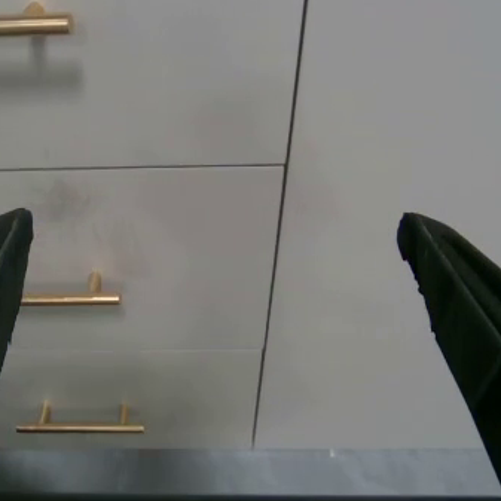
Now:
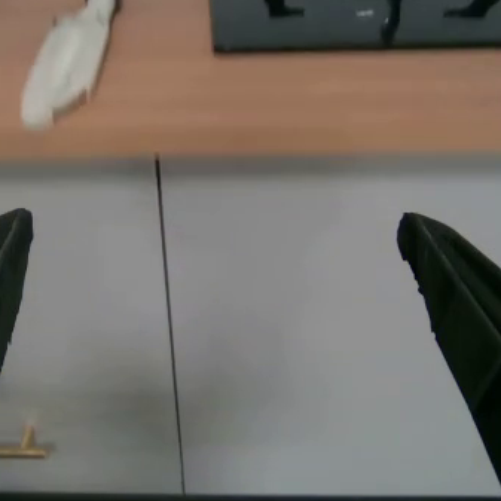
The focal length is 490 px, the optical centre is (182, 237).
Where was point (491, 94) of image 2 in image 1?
out of view
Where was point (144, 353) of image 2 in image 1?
[258, 150]
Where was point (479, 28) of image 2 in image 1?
out of view
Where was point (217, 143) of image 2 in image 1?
out of view
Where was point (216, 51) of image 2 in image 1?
out of view
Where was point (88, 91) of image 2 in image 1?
out of view
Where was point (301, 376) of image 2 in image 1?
[433, 197]
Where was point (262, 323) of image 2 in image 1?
[411, 94]
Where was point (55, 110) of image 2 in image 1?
out of view
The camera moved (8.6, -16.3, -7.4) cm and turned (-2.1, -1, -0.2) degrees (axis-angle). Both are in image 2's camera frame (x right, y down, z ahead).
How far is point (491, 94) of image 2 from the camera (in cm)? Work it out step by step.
Match in image 1: out of view, so can't triangulate
Estimated depth ≈ 25.9 cm
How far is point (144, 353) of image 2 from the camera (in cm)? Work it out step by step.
Match in image 1: (258, 150)
Lens distortion: small
With the camera's turn undone = (258, 150) rotated by (2.1, 1, 0.2) degrees = (268, 131)
Shift in y = 131 - 353 = -222 px
Pixels from centre = 131 - 237 = -106 px
Depth = (focal length × move down - pixels from centre × move ahead) / shift = (490 × (-16.3) - (-106) × (-7.4)) / (-222) = (-7987 - 784.4) / (-222) = -8771.4 / (-222) = 39.5 cm
